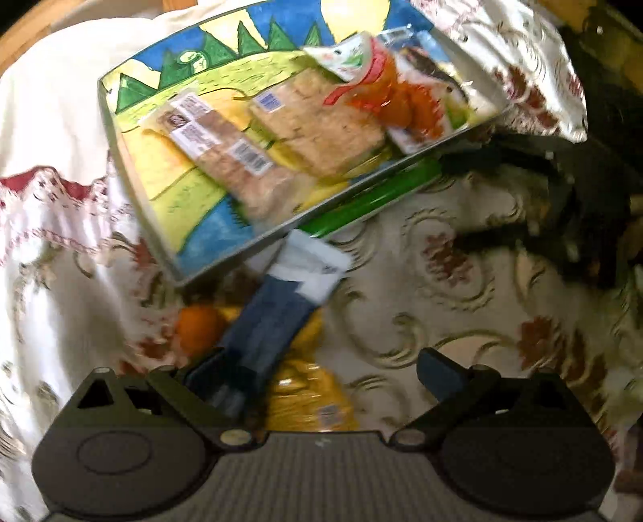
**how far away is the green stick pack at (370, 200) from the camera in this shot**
8.2 inches

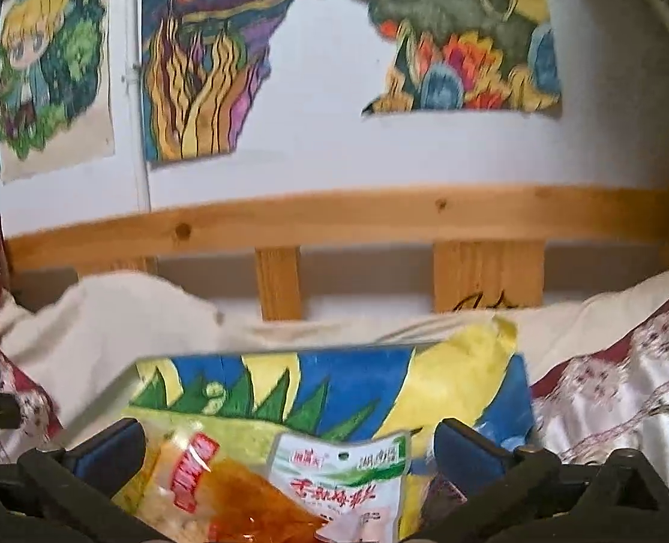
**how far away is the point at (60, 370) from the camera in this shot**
15.9 inches

